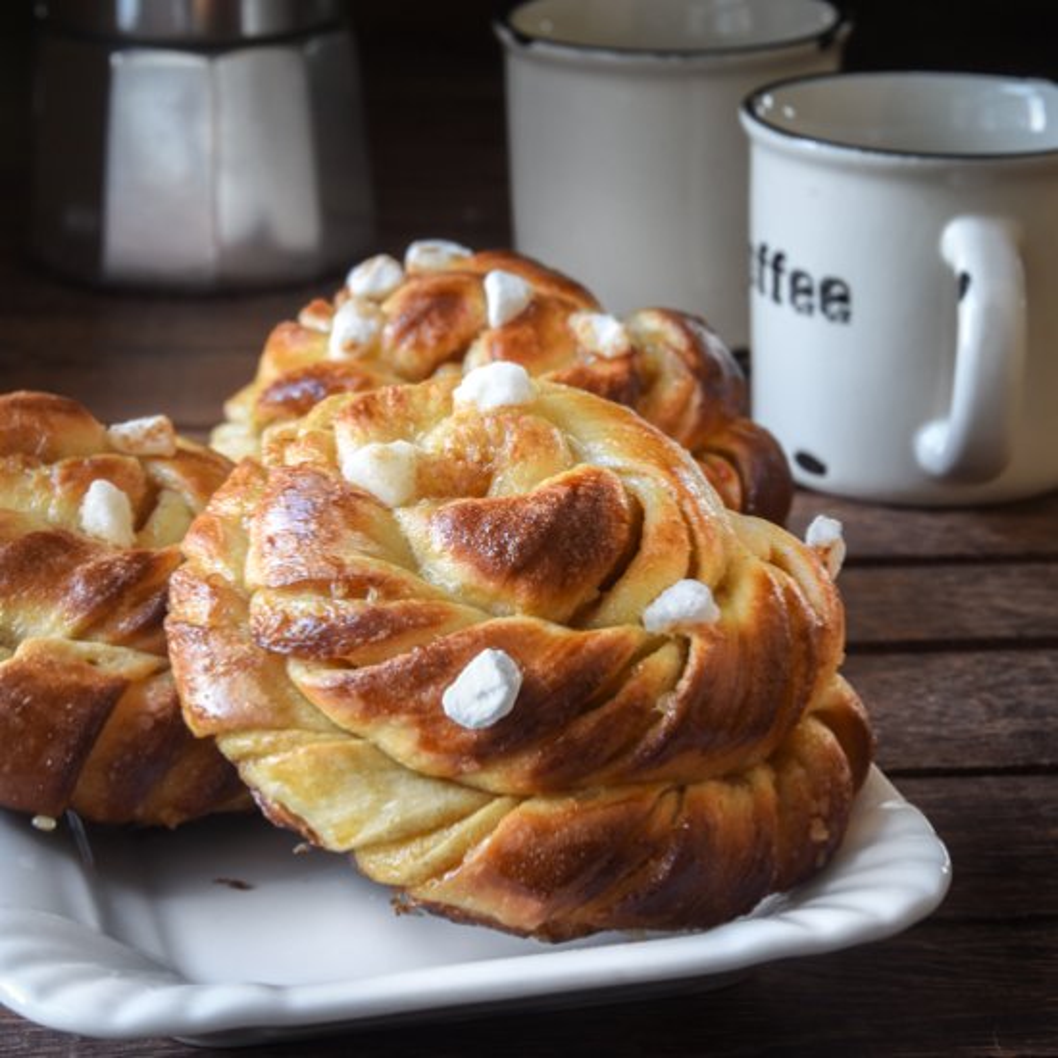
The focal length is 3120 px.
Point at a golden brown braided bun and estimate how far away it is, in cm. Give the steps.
Position in the image: (526, 624)
Endpoints: (197, 526), (849, 797)
Size in pixels = sqrt((849 - 197)^2 + (797 - 526)^2) = 706 px
Physical size ≈ 10.3 cm
Depth = focal length * physical size / size in pixels = 3120 * 10.3 / 706 = 45.5 cm
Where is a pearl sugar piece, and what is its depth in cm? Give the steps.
Position in the image: (483, 691)
Endpoints: (454, 720), (512, 658)
Size in pixels = sqrt((512 - 454)^2 + (720 - 658)^2) = 85 px
Physical size ≈ 1.2 cm
Depth = focal length * physical size / size in pixels = 3120 * 1.2 / 85 = 44.0 cm
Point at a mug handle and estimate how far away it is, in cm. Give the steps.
Position in the image: (980, 354)
Endpoints: (968, 481), (993, 218)
Size in pixels = sqrt((993 - 968)^2 + (481 - 218)^2) = 264 px
Physical size ≈ 5.5 cm
Depth = focal length * physical size / size in pixels = 3120 * 5.5 / 264 = 65.0 cm
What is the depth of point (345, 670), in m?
0.450
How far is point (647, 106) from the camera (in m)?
0.750
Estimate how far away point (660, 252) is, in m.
0.767
